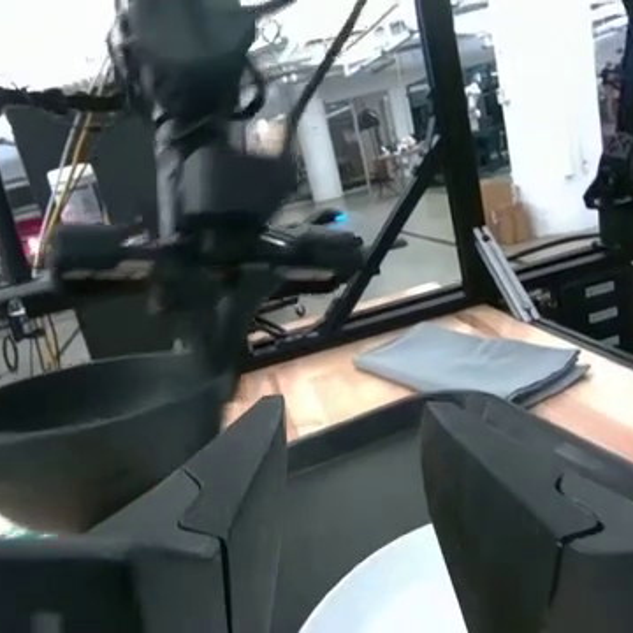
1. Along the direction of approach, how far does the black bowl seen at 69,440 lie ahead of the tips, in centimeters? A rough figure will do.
13cm or so.
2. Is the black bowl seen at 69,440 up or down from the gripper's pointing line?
Shift down.
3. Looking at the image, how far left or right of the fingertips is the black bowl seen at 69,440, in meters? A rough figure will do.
0.12m to the left.
